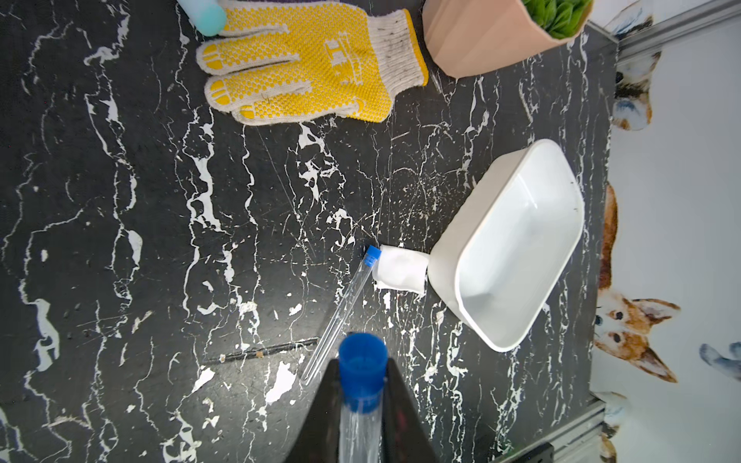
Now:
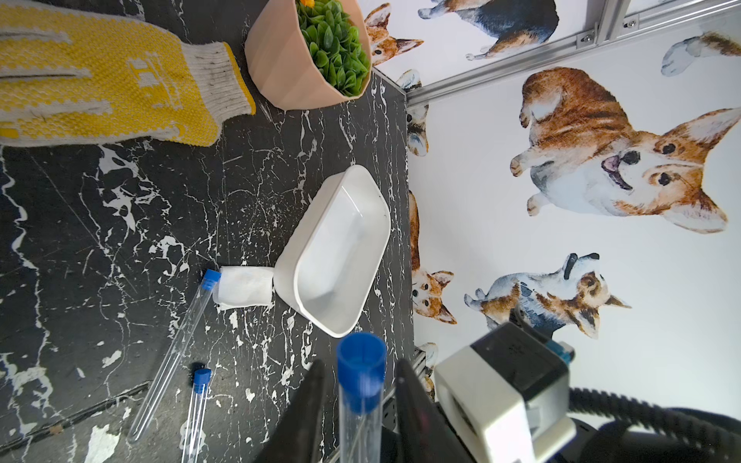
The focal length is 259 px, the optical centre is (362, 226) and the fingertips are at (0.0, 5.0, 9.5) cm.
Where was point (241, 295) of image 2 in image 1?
[397, 277]
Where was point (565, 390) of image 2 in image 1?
out of view
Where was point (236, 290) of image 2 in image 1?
[392, 271]
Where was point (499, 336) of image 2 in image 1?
out of view
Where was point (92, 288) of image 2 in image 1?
[287, 247]
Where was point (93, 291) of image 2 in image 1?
[288, 250]
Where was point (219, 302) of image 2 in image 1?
[377, 280]
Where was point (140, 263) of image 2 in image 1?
[319, 231]
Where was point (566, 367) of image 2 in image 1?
out of view
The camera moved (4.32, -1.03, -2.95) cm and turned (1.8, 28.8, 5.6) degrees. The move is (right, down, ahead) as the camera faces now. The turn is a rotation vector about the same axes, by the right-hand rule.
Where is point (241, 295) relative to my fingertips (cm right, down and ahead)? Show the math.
In image 1: (397, 277)
Lens distortion: small
Corrected for the turn = (397, 277) rotated by (-1.8, -28.8, -5.6) degrees = (268, 292)
Parallax in x = 268 - 241 = 27 px
Pixels from centre = 268 - 362 = -94 px
Depth = (focal length * move right - pixels from centre * move ahead) / parallax = (259 * 4.32 - (-94) * (-2.95)) / 27 = (1118.88 - 277.3) / 27 = 841.58 / 27 = 31.2 cm
Right of the camera ~ -14.5 cm
Down from the camera ~ 7.8 cm
Offset = (right, down, depth) - fingertips = (-14.5, 7.8, 31.2) - (0.0, 5.0, 9.5) = (-14.5, 2.8, 21.7) cm
Between the fingers? no
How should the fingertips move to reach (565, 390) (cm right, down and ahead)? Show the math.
In image 1: out of view, so can't triangulate
Depth ~ 11.3 cm
Right of the camera ~ 8.9 cm
Down from the camera ~ 6.7 cm
Offset = (right, down, depth) - fingertips = (8.9, 6.7, 11.3) - (0.0, 5.0, 9.5) = (8.9, 1.7, 1.8) cm
Between the fingers? no
